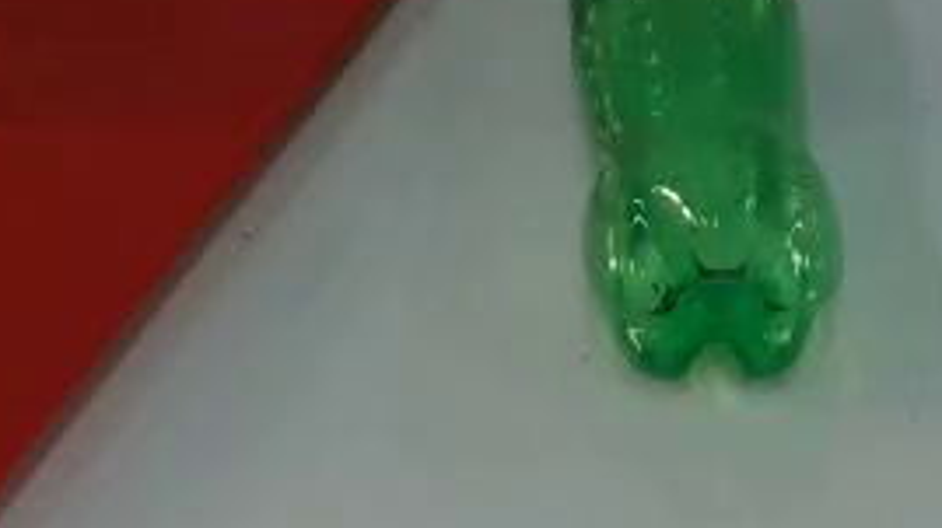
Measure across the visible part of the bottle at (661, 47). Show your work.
True span ≈ 5.7 cm
Edge pixels: (574, 54), (801, 38)
Span in the image = √((801 − 574)² + (54 − 38)²) = 228 px
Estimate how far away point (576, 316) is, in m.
0.530
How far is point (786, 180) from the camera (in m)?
0.486
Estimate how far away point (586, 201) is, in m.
0.557
